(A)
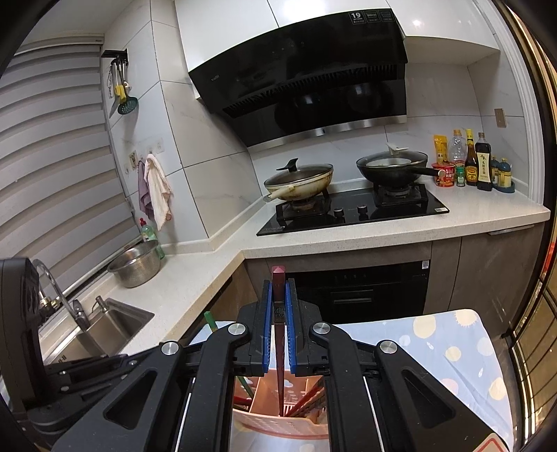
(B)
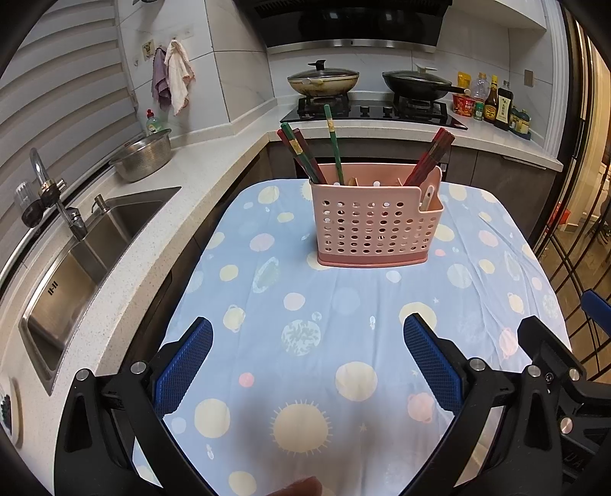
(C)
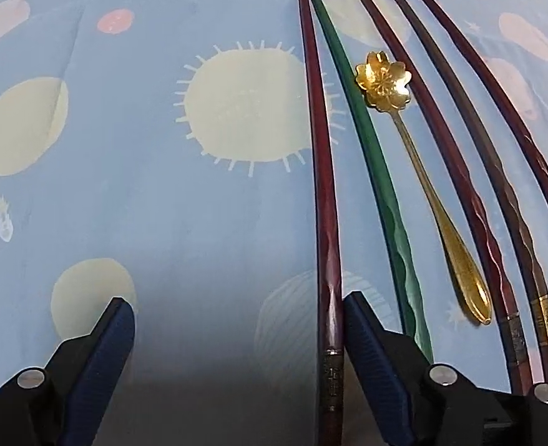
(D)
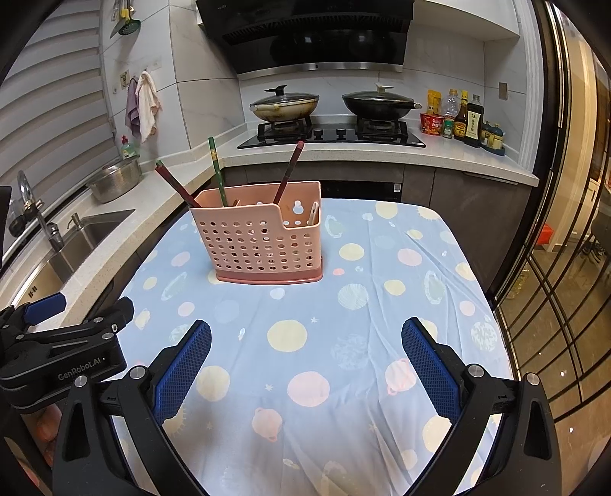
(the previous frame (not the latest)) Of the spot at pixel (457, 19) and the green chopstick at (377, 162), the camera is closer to the green chopstick at (377, 162).
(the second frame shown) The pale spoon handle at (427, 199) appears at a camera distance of thirty-two centimetres.
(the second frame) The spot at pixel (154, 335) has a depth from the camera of thirty-one centimetres.
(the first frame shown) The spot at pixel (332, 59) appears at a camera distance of fifty-nine centimetres.
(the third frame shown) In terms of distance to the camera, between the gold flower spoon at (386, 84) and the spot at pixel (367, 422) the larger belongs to the gold flower spoon at (386, 84).
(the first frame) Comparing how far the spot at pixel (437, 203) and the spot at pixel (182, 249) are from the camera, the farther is the spot at pixel (182, 249).
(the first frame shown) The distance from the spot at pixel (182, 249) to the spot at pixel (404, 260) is eighty-nine centimetres.
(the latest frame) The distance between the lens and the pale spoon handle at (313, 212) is thirty-five centimetres.
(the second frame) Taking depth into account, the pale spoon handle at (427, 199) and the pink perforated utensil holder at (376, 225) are ten centimetres apart.
